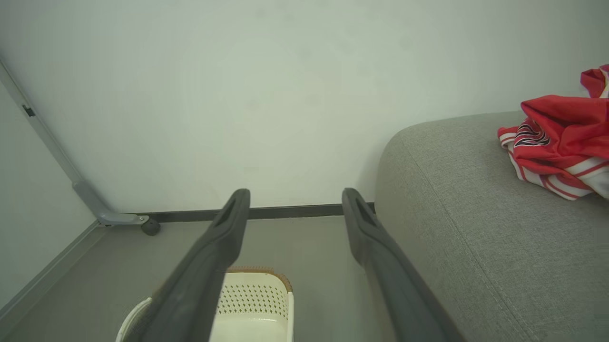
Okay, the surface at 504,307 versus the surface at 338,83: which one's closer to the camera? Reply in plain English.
That would be the surface at 504,307.

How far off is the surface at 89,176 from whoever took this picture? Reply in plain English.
It's roughly 79.4cm from the lens.

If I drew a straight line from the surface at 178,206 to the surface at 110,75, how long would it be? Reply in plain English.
Estimated: 44.7cm.

